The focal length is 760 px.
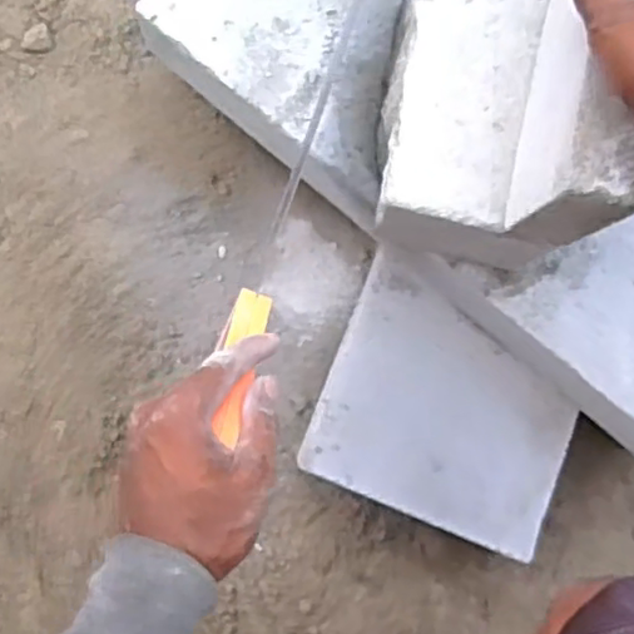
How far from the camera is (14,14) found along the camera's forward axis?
766 mm

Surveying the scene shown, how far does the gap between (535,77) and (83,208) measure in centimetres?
44.1

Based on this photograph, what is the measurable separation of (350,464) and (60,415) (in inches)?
10.57

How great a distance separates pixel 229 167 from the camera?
0.75m

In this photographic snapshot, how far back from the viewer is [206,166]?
29.42 inches

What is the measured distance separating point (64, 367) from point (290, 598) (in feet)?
0.95

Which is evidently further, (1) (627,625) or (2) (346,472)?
(2) (346,472)

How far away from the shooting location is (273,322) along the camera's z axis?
2.394 ft

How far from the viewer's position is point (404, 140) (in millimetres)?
497

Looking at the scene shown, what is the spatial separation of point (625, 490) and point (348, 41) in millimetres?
477

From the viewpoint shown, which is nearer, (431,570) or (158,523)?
(158,523)

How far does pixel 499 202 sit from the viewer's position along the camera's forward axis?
0.49m

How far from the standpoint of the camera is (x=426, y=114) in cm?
49.7

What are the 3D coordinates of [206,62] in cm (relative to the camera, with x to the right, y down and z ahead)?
(-9.0, -20.7, 59.8)

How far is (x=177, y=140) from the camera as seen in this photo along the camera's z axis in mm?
744

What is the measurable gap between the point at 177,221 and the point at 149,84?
0.475ft

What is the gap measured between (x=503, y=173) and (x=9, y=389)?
476 mm

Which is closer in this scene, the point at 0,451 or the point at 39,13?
the point at 0,451

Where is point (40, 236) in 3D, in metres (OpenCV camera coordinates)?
(-0.271, -0.079, 0.723)

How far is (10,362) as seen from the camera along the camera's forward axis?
2.276 feet

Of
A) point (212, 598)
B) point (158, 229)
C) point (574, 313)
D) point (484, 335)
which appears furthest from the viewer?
point (158, 229)

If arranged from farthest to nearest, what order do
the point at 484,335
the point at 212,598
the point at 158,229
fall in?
the point at 158,229 → the point at 484,335 → the point at 212,598

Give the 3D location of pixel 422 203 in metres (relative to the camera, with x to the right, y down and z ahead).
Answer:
(0.068, -0.074, 0.493)
